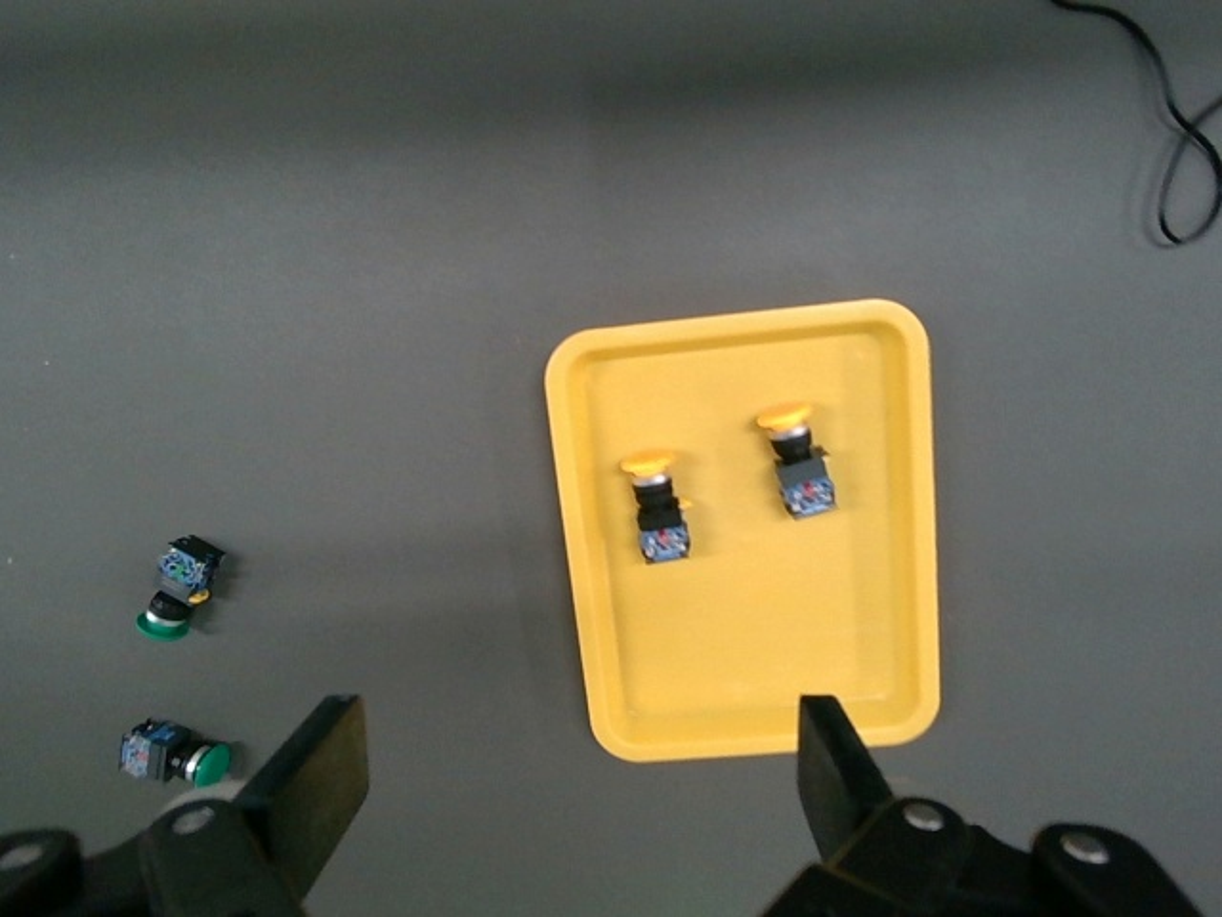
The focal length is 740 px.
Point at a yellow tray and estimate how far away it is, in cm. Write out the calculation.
Position in the image: (701, 648)
Edges: (733, 316), (765, 750)
Apparent span = sqrt((765 - 733)^2 + (750 - 316)^2) = 435 px
Actual span ≈ 33.4 cm
Distance = focal length * actual span / apparent span = 740 * 33.4 / 435 = 56.8 cm
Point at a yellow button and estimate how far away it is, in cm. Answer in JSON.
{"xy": [791, 415], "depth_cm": 51.2}
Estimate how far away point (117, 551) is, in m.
0.607
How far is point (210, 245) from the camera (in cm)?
55.2
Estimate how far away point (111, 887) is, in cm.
9.9
